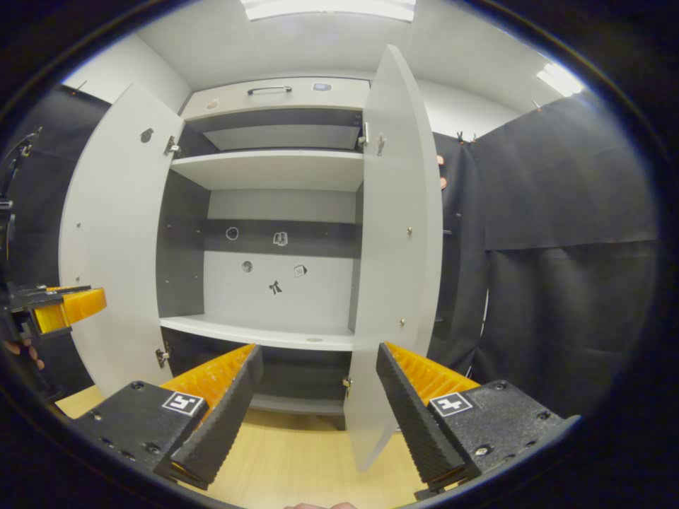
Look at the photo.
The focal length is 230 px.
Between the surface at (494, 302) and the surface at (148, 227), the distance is 141.2 centimetres.
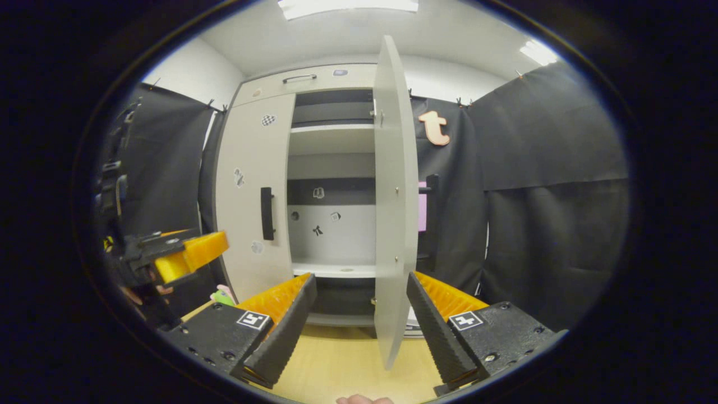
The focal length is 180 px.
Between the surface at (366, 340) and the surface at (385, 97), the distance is 84.7 centimetres.
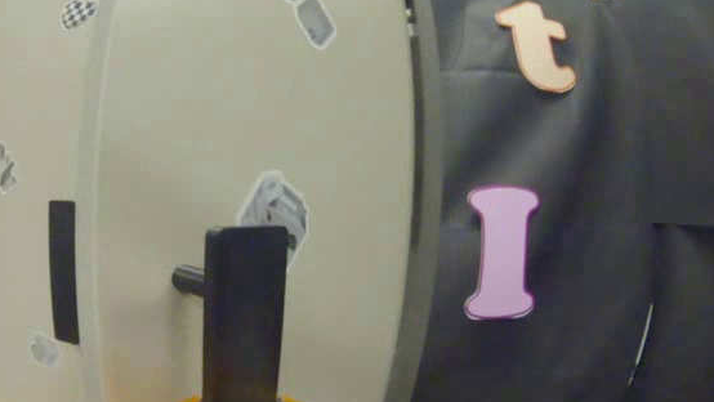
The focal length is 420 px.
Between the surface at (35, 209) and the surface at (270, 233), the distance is 34.5 centimetres.
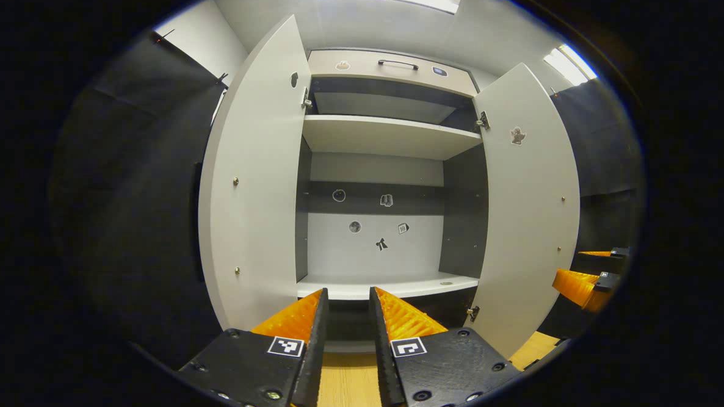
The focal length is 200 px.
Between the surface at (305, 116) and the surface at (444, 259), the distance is 63.0 centimetres.
